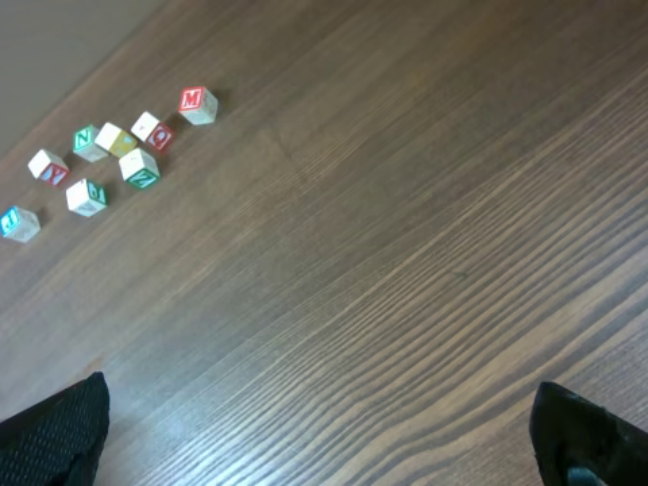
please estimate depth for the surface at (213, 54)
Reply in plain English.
From where the picture was taken, the surface at (213, 54) is about 0.548 m away.
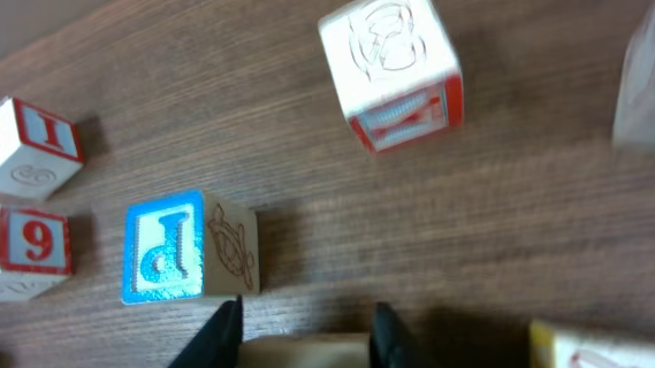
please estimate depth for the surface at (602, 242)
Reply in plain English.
From where the picture was taken, the surface at (602, 242) is about 0.099 m away.
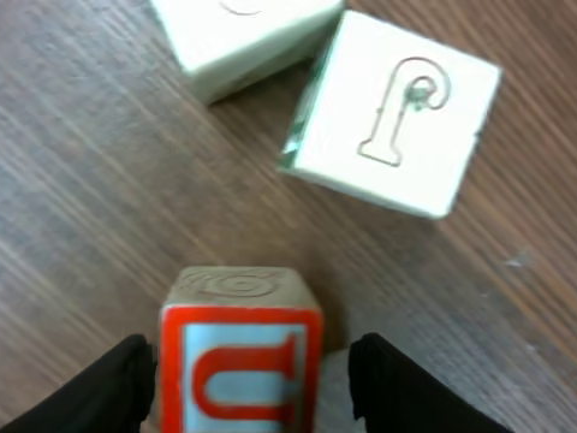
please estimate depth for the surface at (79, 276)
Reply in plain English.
From where the picture was taken, the surface at (79, 276) is about 0.097 m away.
